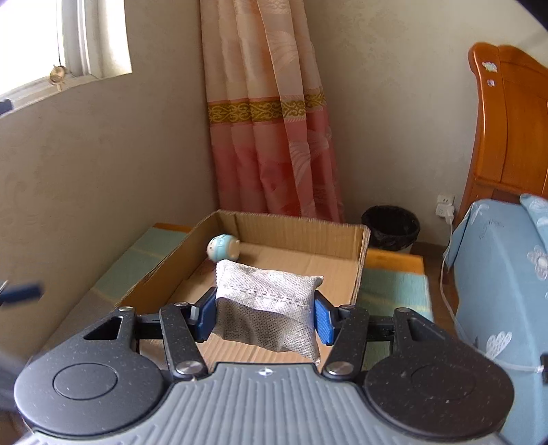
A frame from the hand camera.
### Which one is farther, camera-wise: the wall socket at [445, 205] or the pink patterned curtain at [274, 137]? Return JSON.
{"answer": "wall socket"}

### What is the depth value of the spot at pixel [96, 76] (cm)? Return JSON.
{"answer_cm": 41}

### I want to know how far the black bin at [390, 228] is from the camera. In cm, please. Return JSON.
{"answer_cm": 106}

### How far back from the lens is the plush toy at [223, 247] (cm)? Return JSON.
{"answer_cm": 39}

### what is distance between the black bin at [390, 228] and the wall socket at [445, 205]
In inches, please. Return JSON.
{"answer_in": 12}

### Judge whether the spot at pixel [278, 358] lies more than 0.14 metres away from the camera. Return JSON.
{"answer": true}

